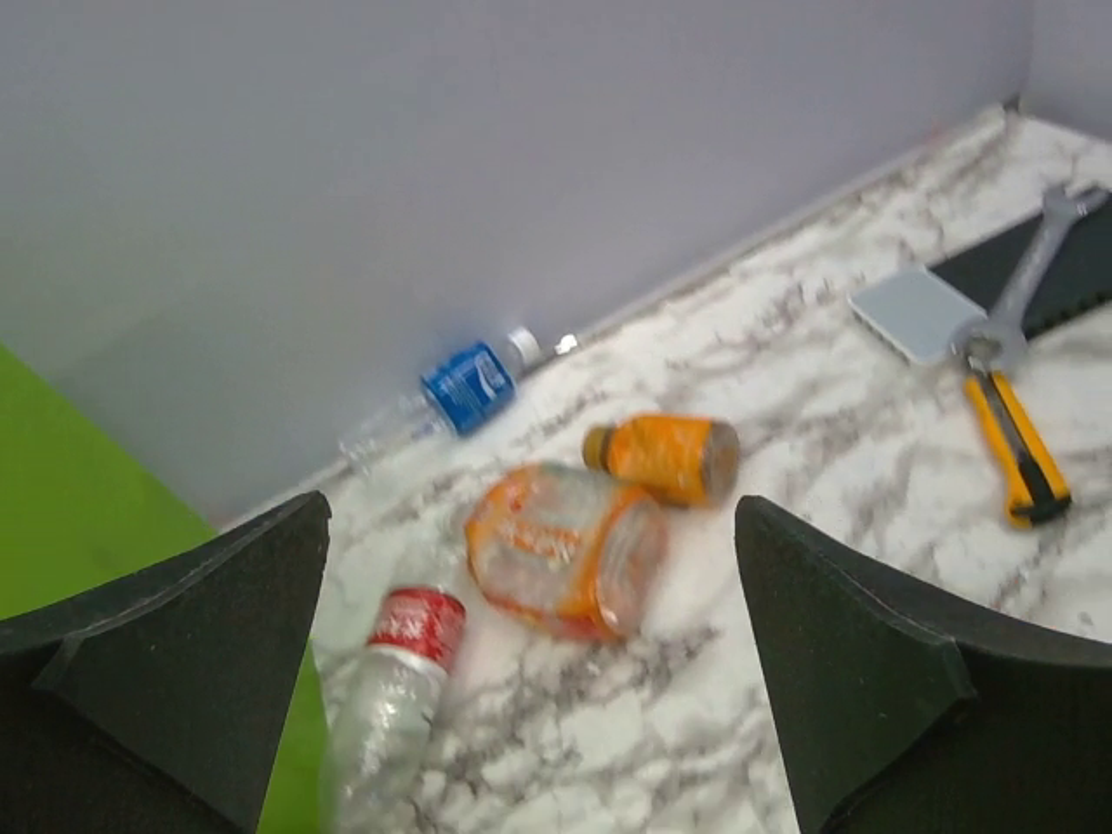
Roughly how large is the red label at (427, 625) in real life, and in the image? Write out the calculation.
Actual size: about 6.2 cm
Edge pixels: (380, 610), (460, 637)
Apparent size = sqrt((460 - 380)^2 + (637 - 610)^2) = 84 px
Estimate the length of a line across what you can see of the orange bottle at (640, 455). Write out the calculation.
Actual size: about 12.3 cm
Edge pixels: (582, 450), (738, 465)
Apparent size = sqrt((738 - 582)^2 + (465 - 450)^2) = 157 px
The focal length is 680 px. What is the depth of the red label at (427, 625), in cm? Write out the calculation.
Depth = focal length * actual size / apparent size = 680 * 6.2 / 84 = 50.2 cm
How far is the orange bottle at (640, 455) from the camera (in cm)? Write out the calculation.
Depth = focal length * actual size / apparent size = 680 * 12.3 / 157 = 53.3 cm
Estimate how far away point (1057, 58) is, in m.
0.679
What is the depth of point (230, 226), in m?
0.524
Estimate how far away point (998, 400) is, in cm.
48.0
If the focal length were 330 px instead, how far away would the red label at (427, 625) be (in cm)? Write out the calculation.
Depth = focal length * actual size / apparent size = 330 * 6.2 / 84 = 24.4 cm
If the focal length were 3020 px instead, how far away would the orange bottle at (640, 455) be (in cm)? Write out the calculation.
Depth = focal length * actual size / apparent size = 3020 * 12.3 / 157 = 236.6 cm
